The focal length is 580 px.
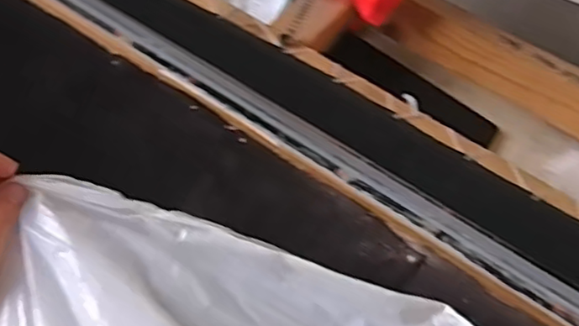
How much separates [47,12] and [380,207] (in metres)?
0.356

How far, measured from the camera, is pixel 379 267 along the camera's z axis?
19.23 inches

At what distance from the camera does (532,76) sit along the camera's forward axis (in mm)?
547

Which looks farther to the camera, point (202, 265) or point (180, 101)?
point (180, 101)

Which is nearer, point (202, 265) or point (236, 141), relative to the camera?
point (202, 265)

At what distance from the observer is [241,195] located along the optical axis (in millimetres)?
494

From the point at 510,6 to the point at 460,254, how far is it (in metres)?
0.349

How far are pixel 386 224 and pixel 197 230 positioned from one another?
0.545 feet

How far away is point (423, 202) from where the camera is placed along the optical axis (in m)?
0.503

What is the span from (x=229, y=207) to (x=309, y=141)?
0.088 meters

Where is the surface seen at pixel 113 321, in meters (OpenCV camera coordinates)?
(-0.107, 0.096, 0.336)

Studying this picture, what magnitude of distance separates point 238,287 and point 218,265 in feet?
0.067

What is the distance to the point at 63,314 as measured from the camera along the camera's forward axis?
33.4 cm

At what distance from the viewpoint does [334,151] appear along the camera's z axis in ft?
1.676

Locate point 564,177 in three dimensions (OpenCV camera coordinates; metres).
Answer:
(0.231, 0.015, 0.568)

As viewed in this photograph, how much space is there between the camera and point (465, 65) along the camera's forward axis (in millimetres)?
555

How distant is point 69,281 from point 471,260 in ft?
1.020

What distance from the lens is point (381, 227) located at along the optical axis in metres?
0.498

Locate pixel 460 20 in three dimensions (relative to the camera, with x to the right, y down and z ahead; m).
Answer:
(0.140, -0.121, 0.555)

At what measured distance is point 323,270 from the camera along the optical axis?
43.8 cm
